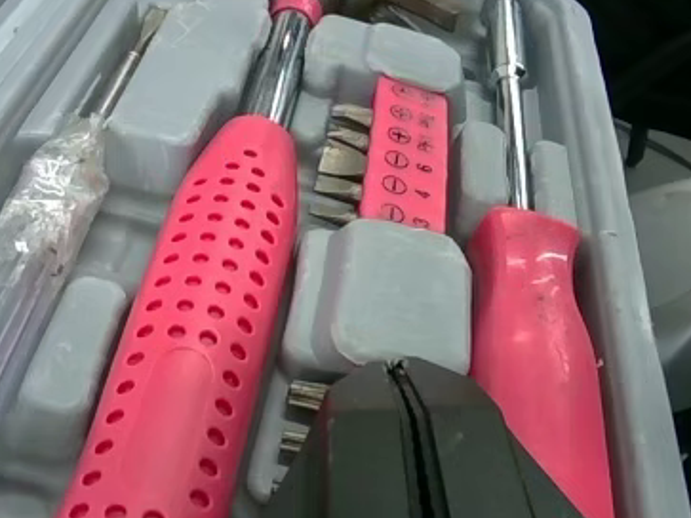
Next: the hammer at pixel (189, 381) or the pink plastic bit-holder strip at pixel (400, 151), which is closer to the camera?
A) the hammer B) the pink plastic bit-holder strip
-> A) the hammer
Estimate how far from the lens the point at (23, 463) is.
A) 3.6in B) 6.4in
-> A) 3.6in
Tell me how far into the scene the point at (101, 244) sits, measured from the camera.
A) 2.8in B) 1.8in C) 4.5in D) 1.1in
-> C) 4.5in
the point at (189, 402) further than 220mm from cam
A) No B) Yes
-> A) No
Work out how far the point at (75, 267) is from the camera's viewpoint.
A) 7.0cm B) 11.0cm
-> B) 11.0cm
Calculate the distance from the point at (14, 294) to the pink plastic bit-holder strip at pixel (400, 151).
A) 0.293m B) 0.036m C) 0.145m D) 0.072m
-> D) 0.072m
